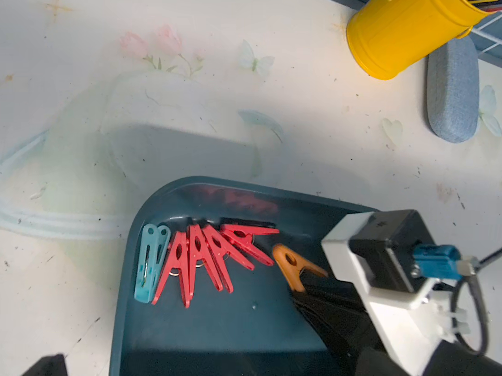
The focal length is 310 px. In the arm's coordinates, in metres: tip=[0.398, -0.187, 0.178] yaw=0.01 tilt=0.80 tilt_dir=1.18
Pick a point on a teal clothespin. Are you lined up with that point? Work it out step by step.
Teal clothespin: pixel (154, 235)
Where the gripper would land if it went straight down: (136, 302)
Gap right in the picture: about 0.008 m
Gap up in the picture: about 0.045 m
Picture right, in the arm's axes = (cos(yaw), sin(yaw)) = (cos(0.01), sin(0.01)) = (1.000, 0.010)
Picture up, in the arm's axes = (-sin(yaw), cos(yaw)) = (-0.010, 1.000)
Move = gap right * picture right + gap up * picture up = 0.008 * (1.000, 0.010) + 0.045 * (-0.010, 1.000) = (0.008, 0.045) m
Target = tip + move = (0.398, -0.187) + (0.008, 0.045) = (0.406, -0.142) m
Distance to move = sqrt(0.008^2 + 0.045^2) = 0.046 m
Lined up (within 0.02 m)? 0.046 >= 0.02, so no
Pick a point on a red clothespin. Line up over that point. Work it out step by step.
Red clothespin: pixel (176, 260)
Where the gripper would land if it went straight down: (136, 302)
Gap right in the picture: about 0.029 m
Gap up in the picture: about 0.029 m
Picture right, in the arm's axes = (cos(yaw), sin(yaw)) = (cos(0.01), sin(0.01)) = (1.000, 0.010)
Picture up, in the arm's axes = (-sin(yaw), cos(yaw)) = (-0.010, 1.000)
Move = gap right * picture right + gap up * picture up = 0.029 * (1.000, 0.010) + 0.029 * (-0.010, 1.000) = (0.029, 0.029) m
Target = tip + move = (0.398, -0.187) + (0.029, 0.029) = (0.427, -0.158) m
Distance to move = sqrt(0.029^2 + 0.029^2) = 0.041 m
Lined up before moving (within 0.02 m)? 0.041 >= 0.02, so no
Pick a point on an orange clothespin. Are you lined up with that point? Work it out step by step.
Orange clothespin: pixel (293, 263)
Where the gripper would land if it went straight down: (136, 302)
Gap right in the picture: about 0.127 m
Gap up in the picture: about 0.025 m
Picture right, in the arm's axes = (cos(yaw), sin(yaw)) = (cos(0.01), sin(0.01)) = (1.000, 0.010)
Picture up, in the arm's axes = (-sin(yaw), cos(yaw)) = (-0.010, 1.000)
Move = gap right * picture right + gap up * picture up = 0.127 * (1.000, 0.010) + 0.025 * (-0.010, 1.000) = (0.127, 0.026) m
Target = tip + move = (0.398, -0.187) + (0.127, 0.026) = (0.525, -0.161) m
Distance to move = sqrt(0.127^2 + 0.026^2) = 0.130 m
Lined up (within 0.02 m)? 0.130 >= 0.02, so no
